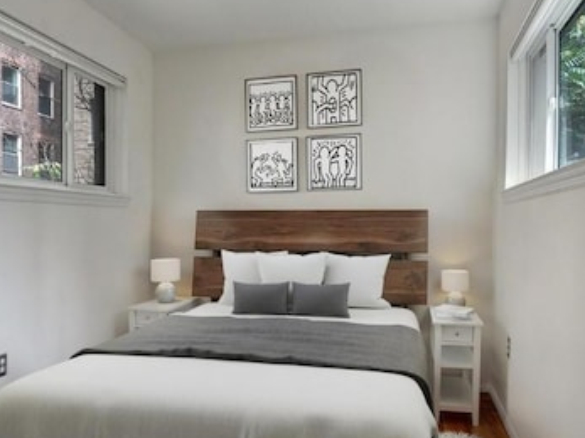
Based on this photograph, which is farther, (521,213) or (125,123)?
(125,123)

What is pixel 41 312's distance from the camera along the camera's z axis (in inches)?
106

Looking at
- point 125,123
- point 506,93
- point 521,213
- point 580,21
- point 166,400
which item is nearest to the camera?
point 166,400

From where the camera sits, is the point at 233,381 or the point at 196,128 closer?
the point at 233,381

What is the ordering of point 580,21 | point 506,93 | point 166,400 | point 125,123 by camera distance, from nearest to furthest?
1. point 166,400
2. point 580,21
3. point 506,93
4. point 125,123

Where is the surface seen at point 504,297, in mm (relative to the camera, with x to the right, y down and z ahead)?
(1363, 504, 2826)

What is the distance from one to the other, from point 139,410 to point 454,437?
1809 mm

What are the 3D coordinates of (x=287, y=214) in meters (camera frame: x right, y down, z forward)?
(-0.03, -0.03, 3.54)

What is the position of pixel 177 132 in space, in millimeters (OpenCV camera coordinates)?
(-974, -738, 3881)

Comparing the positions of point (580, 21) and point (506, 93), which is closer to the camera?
point (580, 21)

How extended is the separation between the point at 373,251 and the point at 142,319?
5.87 feet

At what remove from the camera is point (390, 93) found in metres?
3.42

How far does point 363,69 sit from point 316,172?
2.83ft

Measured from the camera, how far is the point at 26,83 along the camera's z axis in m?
2.77

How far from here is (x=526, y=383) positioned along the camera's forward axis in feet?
7.25

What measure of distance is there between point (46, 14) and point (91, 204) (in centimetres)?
120

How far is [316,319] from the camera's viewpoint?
272 cm

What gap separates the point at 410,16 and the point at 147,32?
2.00 meters

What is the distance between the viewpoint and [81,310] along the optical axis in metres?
3.05

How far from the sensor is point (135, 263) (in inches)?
145

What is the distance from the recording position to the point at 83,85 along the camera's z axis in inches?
129

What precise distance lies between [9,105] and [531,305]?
305cm

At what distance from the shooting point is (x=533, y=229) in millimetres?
2163
